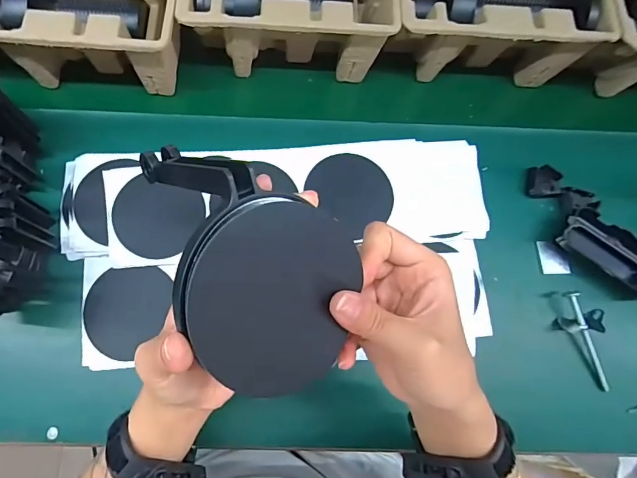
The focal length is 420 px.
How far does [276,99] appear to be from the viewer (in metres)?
0.538

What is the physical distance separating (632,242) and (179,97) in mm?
554

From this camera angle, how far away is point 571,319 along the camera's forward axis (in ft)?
1.593

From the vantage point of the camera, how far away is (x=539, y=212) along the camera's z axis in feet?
1.688

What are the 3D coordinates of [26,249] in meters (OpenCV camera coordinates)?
(-0.278, 0.010, 0.367)

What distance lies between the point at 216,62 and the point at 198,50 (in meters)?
0.027

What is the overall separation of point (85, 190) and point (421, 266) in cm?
35.1

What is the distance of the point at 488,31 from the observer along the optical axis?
43.3 cm

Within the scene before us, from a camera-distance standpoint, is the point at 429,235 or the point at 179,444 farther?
the point at 429,235

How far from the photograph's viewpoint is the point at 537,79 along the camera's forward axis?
21.37 inches

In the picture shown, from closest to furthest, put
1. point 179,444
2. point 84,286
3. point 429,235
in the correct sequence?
point 179,444, point 84,286, point 429,235

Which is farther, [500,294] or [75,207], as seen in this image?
[500,294]

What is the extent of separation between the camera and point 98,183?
41.6 cm

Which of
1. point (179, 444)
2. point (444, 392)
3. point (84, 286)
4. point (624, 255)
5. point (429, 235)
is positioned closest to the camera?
point (444, 392)

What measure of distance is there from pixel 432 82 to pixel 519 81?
0.107m

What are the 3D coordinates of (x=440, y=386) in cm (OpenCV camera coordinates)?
(6.2, 7.7, 24.2)

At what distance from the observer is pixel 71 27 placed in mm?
362

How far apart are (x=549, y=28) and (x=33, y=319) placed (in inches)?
24.16

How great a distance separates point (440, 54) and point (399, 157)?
121 mm

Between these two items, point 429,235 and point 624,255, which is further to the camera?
point 624,255

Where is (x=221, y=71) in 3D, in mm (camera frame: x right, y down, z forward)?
(-127, -217, 515)

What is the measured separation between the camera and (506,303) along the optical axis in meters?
0.506

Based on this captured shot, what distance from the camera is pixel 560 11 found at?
0.447 meters
